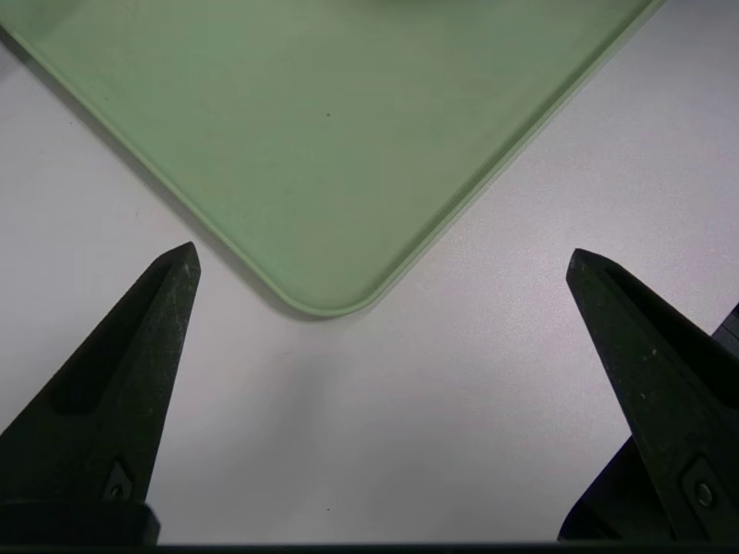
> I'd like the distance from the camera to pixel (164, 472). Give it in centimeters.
about 23.2 centimeters
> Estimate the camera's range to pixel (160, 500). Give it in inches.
about 9.0 inches
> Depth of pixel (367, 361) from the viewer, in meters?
about 0.249 meters
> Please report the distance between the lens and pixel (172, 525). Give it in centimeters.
about 22.9 centimeters
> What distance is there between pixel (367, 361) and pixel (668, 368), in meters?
about 0.175 meters
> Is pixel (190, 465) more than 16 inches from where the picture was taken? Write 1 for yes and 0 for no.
0
